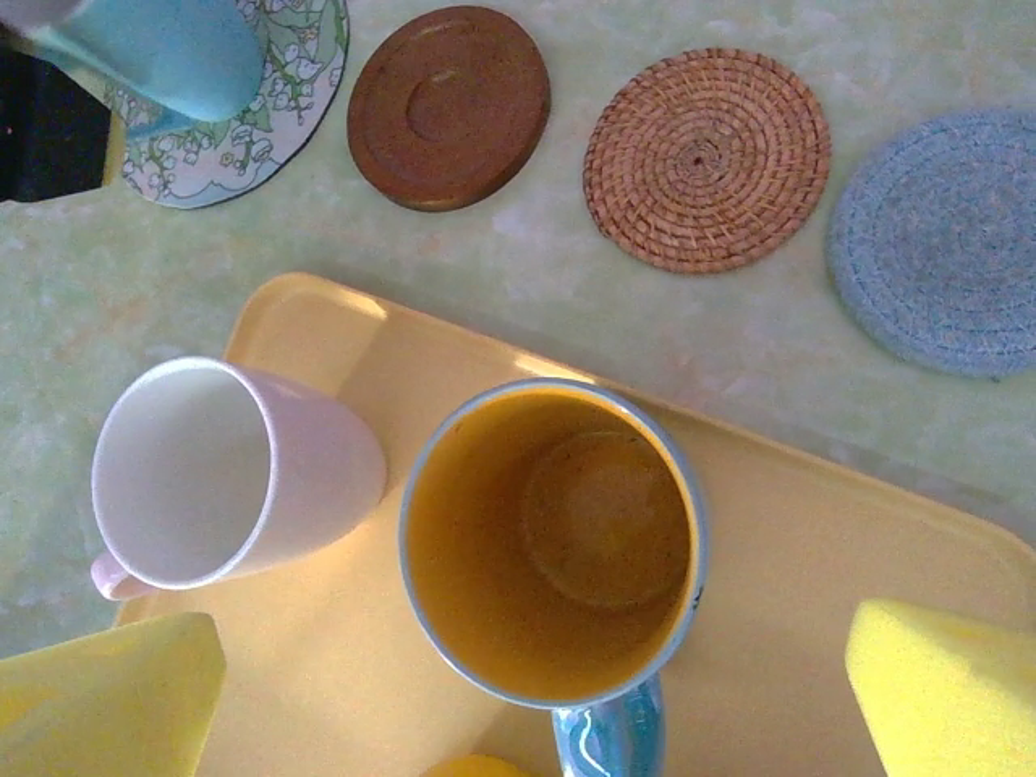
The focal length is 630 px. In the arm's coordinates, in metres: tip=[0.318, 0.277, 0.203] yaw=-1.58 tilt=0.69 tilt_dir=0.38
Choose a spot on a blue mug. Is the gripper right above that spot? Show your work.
Blue mug: at (556, 530)
Spot straight below the gripper: (664, 555)
Offset right in the image ~ -0.046 m
Offset up in the image ~ 0.012 m
Image right, in the arm's axes = (cos(yaw), sin(yaw)) = (cos(-1.58), sin(-1.58)) = (-0.009, -1.000)
Image up, in the arm's axes = (-sin(yaw), cos(yaw)) = (1.000, -0.009)
Move = offset right * image right + offset up * image up = -0.046 * (-0.009, -1.000) + 0.012 * (1.000, -0.009) = (0.012, 0.046) m
New position = tip + move = (0.318, 0.277) + (0.012, 0.046) = (0.330, 0.323) m
Distance to move = sqrt(0.012**2 + 0.046**2) = 0.048 m
Lined up (within 0.02 m)? 0.048 >= 0.02, so no
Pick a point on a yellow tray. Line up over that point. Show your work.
Yellow tray: at (340, 688)
Spot straight below the gripper: (664, 555)
Offset right in the image ~ -0.157 m
Offset up in the image ~ -0.061 m
Image right, in the arm's axes = (cos(yaw), sin(yaw)) = (cos(-1.58), sin(-1.58)) = (-0.009, -1.000)
Image up, in the arm's axes = (-sin(yaw), cos(yaw)) = (1.000, -0.009)
Move = offset right * image right + offset up * image up = -0.157 * (-0.009, -1.000) + (-0.061) * (1.000, -0.009) = (-0.060, 0.158) m
New position = tip + move = (0.318, 0.277) + (-0.060, 0.158) = (0.258, 0.435) m
Distance to move = sqrt((-0.060)**2 + 0.158**2) = 0.169 m
Lined up before the move (within 0.02 m)? 0.169 >= 0.02, so no
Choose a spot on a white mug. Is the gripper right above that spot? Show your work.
White mug: at (232, 470)
Spot straight below the gripper: (664, 555)
Offset right in the image ~ -0.184 m
Offset up in the image ~ 0.041 m
Image right, in the arm's axes = (cos(yaw), sin(yaw)) = (cos(-1.58), sin(-1.58)) = (-0.009, -1.000)
Image up, in the arm's axes = (-sin(yaw), cos(yaw)) = (1.000, -0.009)
Move = offset right * image right + offset up * image up = -0.184 * (-0.009, -1.000) + 0.041 * (1.000, -0.009) = (0.043, 0.184) m
New position = tip + move = (0.318, 0.277) + (0.043, 0.184) = (0.361, 0.461) m
Distance to move = sqrt(0.043**2 + 0.184**2) = 0.189 m
Lined up (within 0.02 m)? 0.189 >= 0.02, so no
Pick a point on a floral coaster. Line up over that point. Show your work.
Floral coaster: at (199, 165)
Spot straight below the gripper: (664, 555)
Offset right in the image ~ -0.257 m
Offset up in the image ~ 0.228 m
Image right, in the arm's axes = (cos(yaw), sin(yaw)) = (cos(-1.58), sin(-1.58)) = (-0.009, -1.000)
Image up, in the arm's axes = (-sin(yaw), cos(yaw)) = (1.000, -0.009)
Move = offset right * image right + offset up * image up = -0.257 * (-0.009, -1.000) + 0.228 * (1.000, -0.009) = (0.230, 0.255) m
New position = tip + move = (0.318, 0.277) + (0.230, 0.255) = (0.548, 0.532) m
Distance to move = sqrt(0.230**2 + 0.255**2) = 0.343 m
Lined up before the move (within 0.02 m)? 0.343 >= 0.02, so no
